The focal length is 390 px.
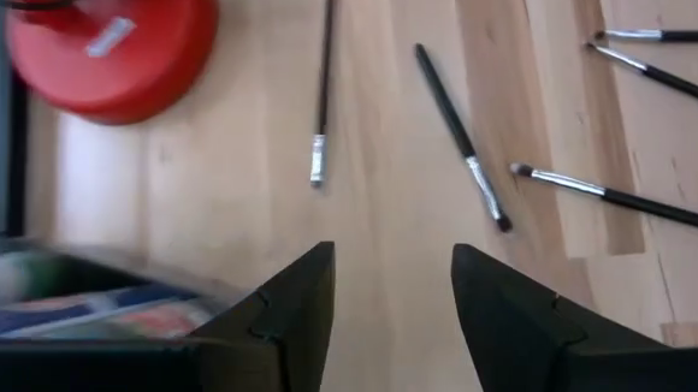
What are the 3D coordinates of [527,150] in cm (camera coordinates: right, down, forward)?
(11.0, -2.8, 23.6)

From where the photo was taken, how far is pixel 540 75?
24.1cm

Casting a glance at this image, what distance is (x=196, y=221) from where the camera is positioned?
0.264 meters

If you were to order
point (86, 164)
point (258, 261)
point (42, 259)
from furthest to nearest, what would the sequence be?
1. point (86, 164)
2. point (258, 261)
3. point (42, 259)

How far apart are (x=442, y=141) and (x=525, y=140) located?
5.0 centimetres

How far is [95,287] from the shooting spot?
206mm

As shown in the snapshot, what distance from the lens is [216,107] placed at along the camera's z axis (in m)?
0.275

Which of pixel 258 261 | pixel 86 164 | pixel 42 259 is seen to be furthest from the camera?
pixel 86 164

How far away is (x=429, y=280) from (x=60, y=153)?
27.7 centimetres

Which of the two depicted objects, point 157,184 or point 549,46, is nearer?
point 549,46

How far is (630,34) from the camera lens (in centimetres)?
23.3

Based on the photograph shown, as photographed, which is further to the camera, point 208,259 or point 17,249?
point 208,259

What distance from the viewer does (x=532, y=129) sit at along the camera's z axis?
237 mm

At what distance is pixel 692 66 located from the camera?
22.6cm

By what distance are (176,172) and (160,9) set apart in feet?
0.357

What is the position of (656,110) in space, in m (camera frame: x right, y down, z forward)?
(0.185, -0.052, 0.226)

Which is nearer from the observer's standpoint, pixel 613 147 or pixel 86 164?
pixel 613 147

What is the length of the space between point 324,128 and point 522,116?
0.126 metres

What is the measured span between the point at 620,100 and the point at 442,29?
118 millimetres

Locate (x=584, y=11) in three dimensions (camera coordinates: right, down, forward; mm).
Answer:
(150, -117, 242)

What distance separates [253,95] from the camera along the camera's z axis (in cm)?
27.2

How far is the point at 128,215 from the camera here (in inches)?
10.76

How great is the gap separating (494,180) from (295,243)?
13.0cm
